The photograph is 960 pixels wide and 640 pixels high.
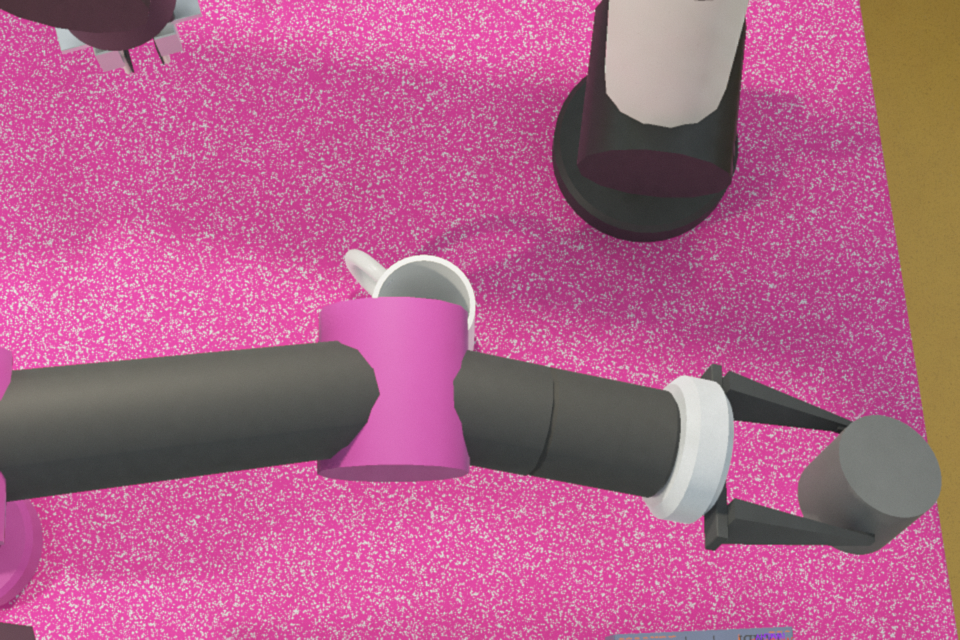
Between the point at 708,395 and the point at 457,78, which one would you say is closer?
the point at 708,395

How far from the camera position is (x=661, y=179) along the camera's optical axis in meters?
1.089

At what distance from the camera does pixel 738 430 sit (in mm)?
1180

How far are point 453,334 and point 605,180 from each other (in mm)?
343

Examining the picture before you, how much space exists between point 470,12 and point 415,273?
23.1 centimetres

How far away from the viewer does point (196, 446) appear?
2.374 ft

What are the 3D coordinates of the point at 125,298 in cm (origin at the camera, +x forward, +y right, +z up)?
(119.5, -24.7, 1.5)

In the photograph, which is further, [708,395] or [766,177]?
[766,177]

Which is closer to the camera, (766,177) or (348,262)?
(348,262)

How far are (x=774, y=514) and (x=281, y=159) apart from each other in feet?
1.733

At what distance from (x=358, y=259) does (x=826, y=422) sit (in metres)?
0.357

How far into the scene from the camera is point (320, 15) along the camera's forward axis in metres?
1.239

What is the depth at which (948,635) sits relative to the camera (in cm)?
115.3

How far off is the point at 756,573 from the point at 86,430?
23.37 inches

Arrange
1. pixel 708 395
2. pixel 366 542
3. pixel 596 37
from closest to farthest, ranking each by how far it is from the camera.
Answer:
pixel 708 395
pixel 596 37
pixel 366 542

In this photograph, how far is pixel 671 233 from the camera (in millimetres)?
1188

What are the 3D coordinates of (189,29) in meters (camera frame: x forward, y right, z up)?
(1.236, -0.209, 0.209)

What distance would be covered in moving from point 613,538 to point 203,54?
45.1 centimetres

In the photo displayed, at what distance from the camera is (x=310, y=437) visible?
2.477ft

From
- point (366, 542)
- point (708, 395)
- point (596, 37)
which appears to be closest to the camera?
point (708, 395)

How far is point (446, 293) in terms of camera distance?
1163 mm

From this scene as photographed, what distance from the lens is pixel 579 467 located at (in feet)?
2.643

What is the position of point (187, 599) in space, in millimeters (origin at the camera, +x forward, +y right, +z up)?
(1153, -196, -188)
